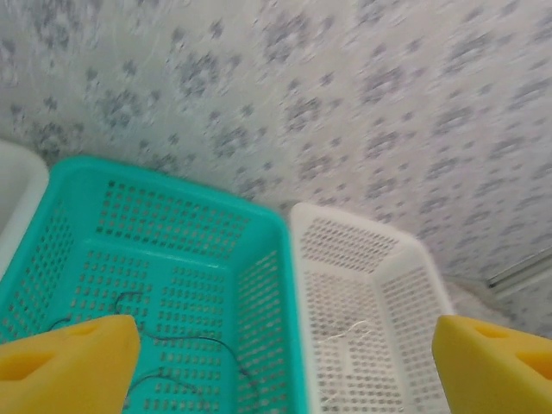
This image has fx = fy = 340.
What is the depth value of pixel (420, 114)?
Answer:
0.391 m
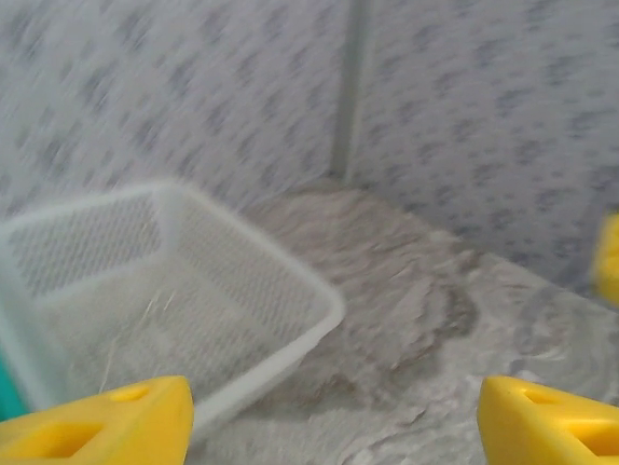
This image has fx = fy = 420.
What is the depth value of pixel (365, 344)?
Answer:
0.516 m
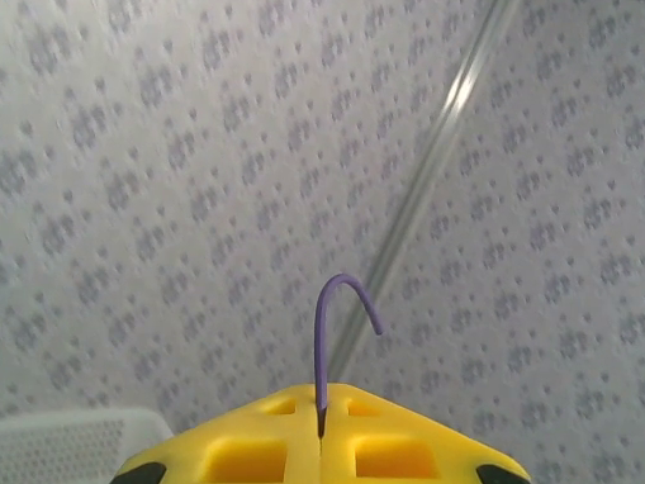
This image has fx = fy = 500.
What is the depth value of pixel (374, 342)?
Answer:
1.007 m
